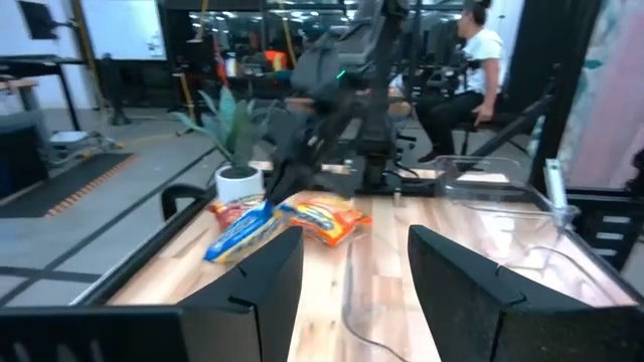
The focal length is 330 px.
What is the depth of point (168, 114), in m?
5.400
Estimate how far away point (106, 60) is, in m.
4.773
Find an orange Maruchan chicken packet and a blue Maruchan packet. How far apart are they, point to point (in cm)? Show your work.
Orange Maruchan chicken packet: at (320, 212), depth ≈ 62.5 cm
Blue Maruchan packet: at (254, 227), depth ≈ 54.5 cm
Difference across the image ≈ 11.1 cm
Depth difference = 62.5 − 54.5 = 8.0 cm
Total distance = √(difference across the image² + depth difference²) = √(11.1² + 8.0²) = 13.7 cm
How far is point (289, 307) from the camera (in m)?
0.084
